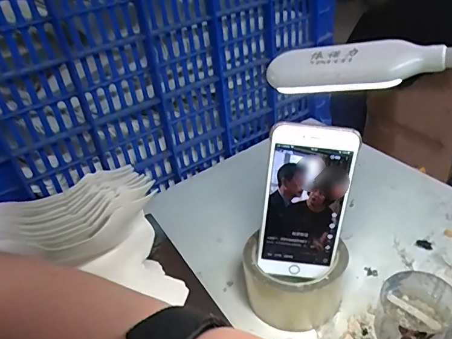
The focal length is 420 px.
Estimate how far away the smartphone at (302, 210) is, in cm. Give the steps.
Edge pixels: (317, 125), (301, 278)
Real span parallel to the image plane ≈ 14.6 cm
Span in the image = √((317 − 301)² + (278 − 125)²) = 154 px
Depth = focal length × real span ÷ span in the image = 420 × 14.6 ÷ 154 = 39.8 cm
